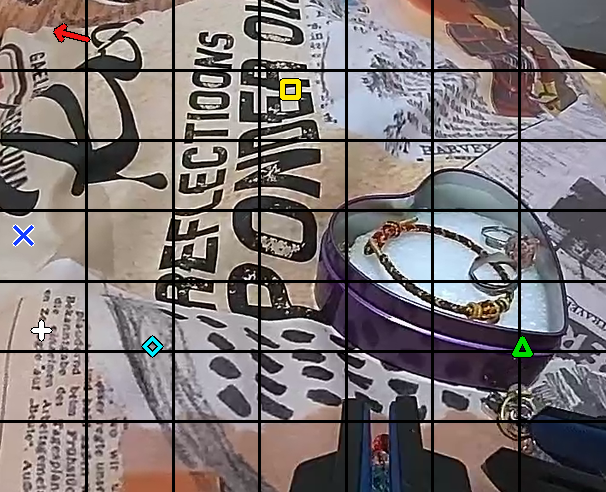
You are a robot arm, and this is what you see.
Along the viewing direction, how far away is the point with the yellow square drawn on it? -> Depth: 29.9 centimeters.
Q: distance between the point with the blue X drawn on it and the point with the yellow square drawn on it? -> 17.3 centimeters or so.
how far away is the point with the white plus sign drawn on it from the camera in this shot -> 14.0 centimeters, roughly.
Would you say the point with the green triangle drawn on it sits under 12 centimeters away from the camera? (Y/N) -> N
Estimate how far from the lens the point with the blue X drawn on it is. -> Around 19.1 centimeters.
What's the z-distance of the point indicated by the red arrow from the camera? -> 38.5 centimeters, roughly.
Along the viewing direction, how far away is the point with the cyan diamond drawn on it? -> The point with the cyan diamond drawn on it sits about 15.3 centimeters away.
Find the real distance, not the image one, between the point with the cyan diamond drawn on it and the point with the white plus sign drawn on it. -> It comes to 3.5 centimeters.
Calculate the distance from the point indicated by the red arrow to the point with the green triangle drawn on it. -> My estimate is 42.0 centimeters.
